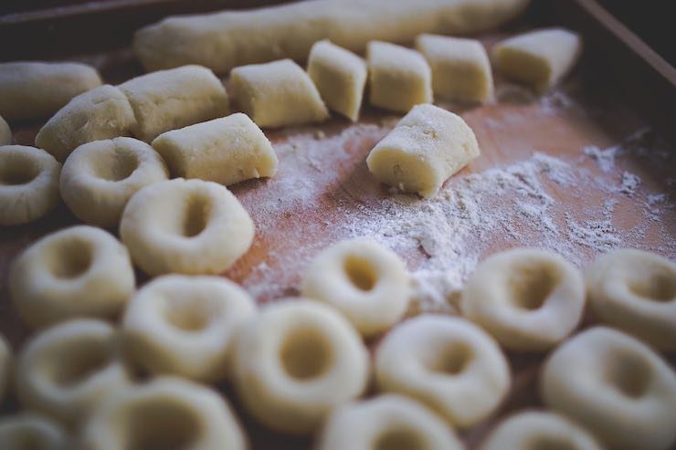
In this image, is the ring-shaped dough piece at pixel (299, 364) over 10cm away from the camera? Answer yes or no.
Yes.
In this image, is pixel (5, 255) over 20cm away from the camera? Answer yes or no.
Yes.
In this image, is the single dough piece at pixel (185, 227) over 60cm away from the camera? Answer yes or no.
No.
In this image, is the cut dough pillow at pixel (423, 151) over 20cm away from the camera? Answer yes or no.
Yes.
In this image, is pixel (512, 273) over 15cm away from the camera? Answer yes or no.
Yes.
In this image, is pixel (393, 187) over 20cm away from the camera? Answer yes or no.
Yes.
